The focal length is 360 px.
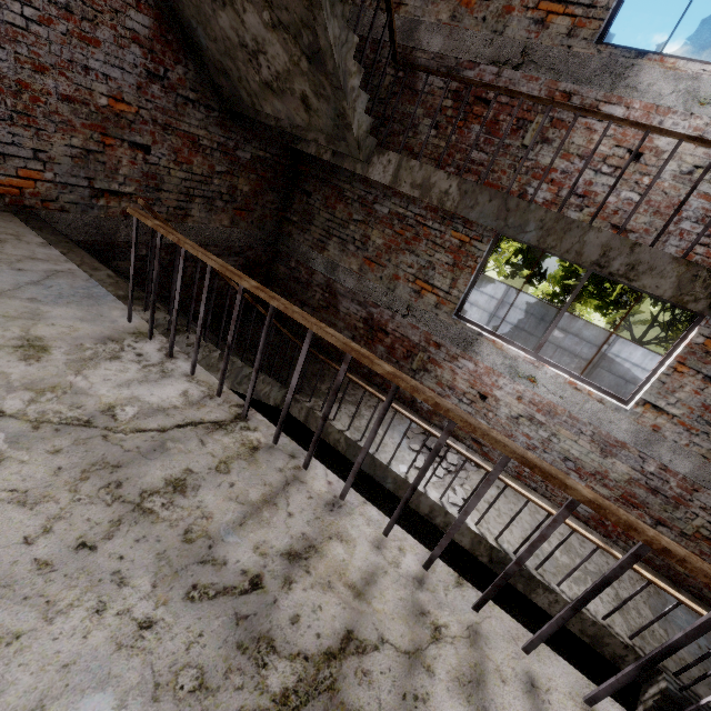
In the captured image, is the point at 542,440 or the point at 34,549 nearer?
the point at 34,549

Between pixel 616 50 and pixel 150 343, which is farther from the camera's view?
pixel 616 50

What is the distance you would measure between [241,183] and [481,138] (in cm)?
361

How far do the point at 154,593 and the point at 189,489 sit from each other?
1.49 ft

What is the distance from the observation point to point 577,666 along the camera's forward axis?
5254mm

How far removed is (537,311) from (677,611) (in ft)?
56.1

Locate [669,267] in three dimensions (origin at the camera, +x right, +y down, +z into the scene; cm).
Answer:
(257, -72, 291)

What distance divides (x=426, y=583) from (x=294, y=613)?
0.64 m

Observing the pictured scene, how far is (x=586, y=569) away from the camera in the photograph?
446 centimetres

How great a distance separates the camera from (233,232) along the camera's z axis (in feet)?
19.7

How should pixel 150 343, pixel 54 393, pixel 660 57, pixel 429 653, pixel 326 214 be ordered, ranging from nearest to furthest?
pixel 429 653 < pixel 54 393 < pixel 150 343 < pixel 660 57 < pixel 326 214

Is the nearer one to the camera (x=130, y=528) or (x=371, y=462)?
(x=130, y=528)

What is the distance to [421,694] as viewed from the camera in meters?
1.29

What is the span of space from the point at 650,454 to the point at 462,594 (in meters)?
4.42

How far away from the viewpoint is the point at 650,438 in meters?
4.57

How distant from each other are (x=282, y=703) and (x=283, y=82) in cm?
469

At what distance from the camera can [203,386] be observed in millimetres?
2314

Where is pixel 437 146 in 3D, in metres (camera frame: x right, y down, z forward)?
(1.17, -2.99, 5.08)

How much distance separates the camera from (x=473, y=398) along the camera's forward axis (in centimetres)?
564

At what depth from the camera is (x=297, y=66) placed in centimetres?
335

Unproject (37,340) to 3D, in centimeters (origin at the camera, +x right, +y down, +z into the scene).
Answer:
(-192, -9, 214)

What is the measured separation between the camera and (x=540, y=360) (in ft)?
16.8

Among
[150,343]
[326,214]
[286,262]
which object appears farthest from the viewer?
[286,262]
